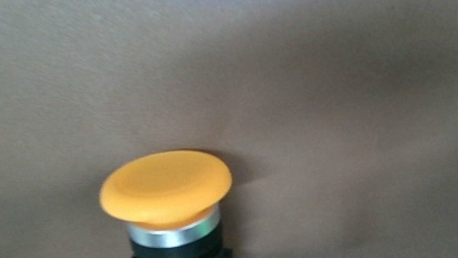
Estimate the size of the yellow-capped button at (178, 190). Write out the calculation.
Real size ~ 3.7 cm
Opposite edges: (101, 190), (227, 190)
Size in pixels = 227 - 101 = 126 px
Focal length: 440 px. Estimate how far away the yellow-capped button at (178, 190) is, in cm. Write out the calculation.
Depth = focal length * real size / size in pixels = 440 * 3.7 / 126 = 12.9 cm
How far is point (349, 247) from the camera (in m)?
0.158
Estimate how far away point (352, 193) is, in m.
0.150
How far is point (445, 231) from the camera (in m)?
0.154
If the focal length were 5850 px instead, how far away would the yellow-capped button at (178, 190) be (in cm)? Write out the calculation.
Depth = focal length * real size / size in pixels = 5850 * 3.7 / 126 = 171.8 cm
